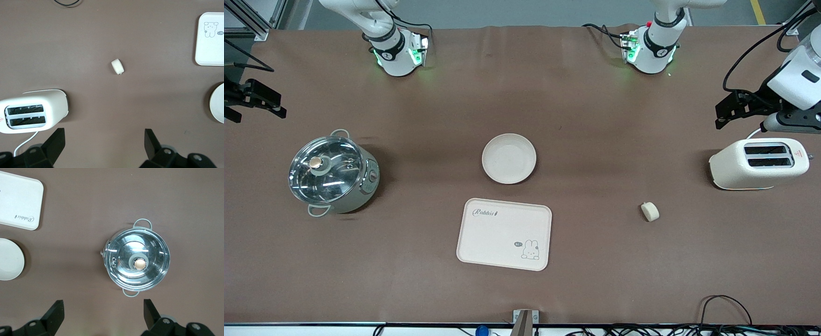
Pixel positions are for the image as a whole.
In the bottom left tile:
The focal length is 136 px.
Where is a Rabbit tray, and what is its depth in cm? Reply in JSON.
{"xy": [19, 201], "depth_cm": 59.0}
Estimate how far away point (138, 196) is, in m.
0.588
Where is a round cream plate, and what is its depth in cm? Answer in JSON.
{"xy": [10, 259], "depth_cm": 63.4}
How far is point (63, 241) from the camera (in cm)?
62.3
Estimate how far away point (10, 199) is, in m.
0.588
